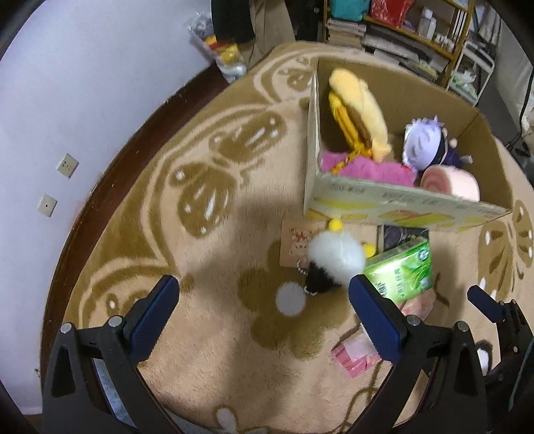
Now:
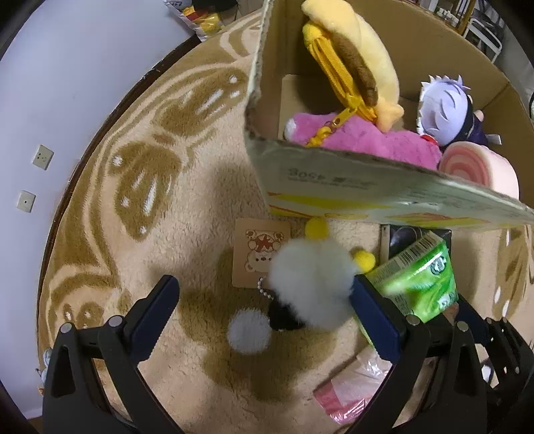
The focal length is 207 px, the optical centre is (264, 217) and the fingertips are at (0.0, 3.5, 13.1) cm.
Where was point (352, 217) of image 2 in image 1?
[358, 218]
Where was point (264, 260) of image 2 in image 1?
[301, 248]
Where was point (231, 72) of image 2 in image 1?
[270, 115]
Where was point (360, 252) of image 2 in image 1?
[364, 244]
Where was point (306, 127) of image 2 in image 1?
[328, 161]
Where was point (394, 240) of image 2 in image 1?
[387, 234]
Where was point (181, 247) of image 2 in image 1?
[241, 240]
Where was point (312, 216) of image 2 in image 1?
[333, 219]
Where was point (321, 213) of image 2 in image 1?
[339, 215]
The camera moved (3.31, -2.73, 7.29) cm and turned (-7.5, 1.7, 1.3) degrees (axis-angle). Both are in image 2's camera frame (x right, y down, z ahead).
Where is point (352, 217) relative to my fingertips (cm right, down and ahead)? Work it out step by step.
Match in image 1: (358, 218)
Lens distortion: small
Corrected for the turn = (358, 218) rotated by (7.5, -1.7, -1.3) degrees = (351, 189)
Shift in y = 189 - 217 = -28 px
Pixels from centre = 189 - 217 = -28 px
Depth = (focal length * move down - pixels from centre * move ahead) / shift = (207 * (-2.73) - (-28) * 7.29) / (-28) = (-565.11 - (-204.12)) / (-28) = -360.99 / (-28) = 12.9 cm
Right of the camera ~ 5.9 cm
Down from the camera ~ 0.0 cm
Offset = (right, down, depth) - fingertips = (5.9, 0.0, 12.9) - (0.0, 3.5, 13.1) = (5.9, -3.5, -0.2) cm
Would the fingertips close on that exact spot? no
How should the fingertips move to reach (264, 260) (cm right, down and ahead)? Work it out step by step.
Match in image 1: (301, 248)
Lens distortion: small
Corrected for the turn = (301, 248) rotated by (7.5, -1.7, -1.3) degrees = (295, 220)
Shift in y = 220 - 260 = -40 px
Pixels from centre = 220 - 217 = 3 px
Depth = (focal length * move down - pixels from centre * move ahead) / shift = (207 * (-2.73) - 3 * 7.29) / (-40) = (-565.11 - 21.87) / (-40) = -586.98 / (-40) = 14.7 cm
Right of the camera = (x - centre x) * depth / focal length = (264 - 264) * 14.7 / 207 = 0.0 cm
Down from the camera = (y - centre y) * depth / focal length = (260 - 217) * 14.7 / 207 = 3.1 cm
Offset = (right, down, depth) - fingertips = (0.0, 3.1, 14.7) - (0.0, 3.5, 13.1) = (0.0, -0.4, 1.6) cm
Would the fingertips close on that exact spot? no
